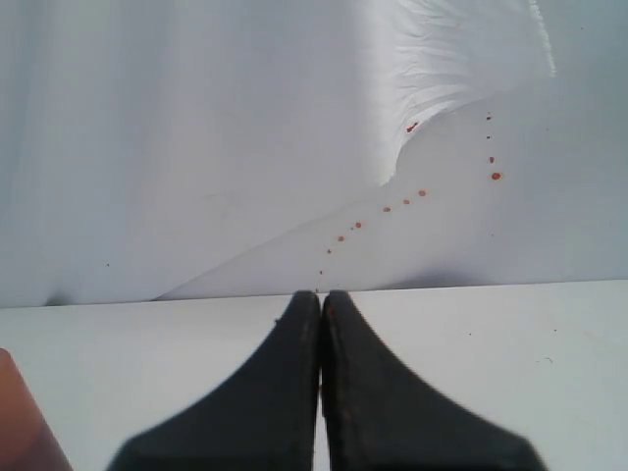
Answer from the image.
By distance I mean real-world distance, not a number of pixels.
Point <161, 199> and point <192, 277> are 122 millimeters apart.
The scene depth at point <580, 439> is 380 millimeters.
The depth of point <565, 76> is 475 millimeters.
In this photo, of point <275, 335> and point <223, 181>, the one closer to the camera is point <275, 335>.
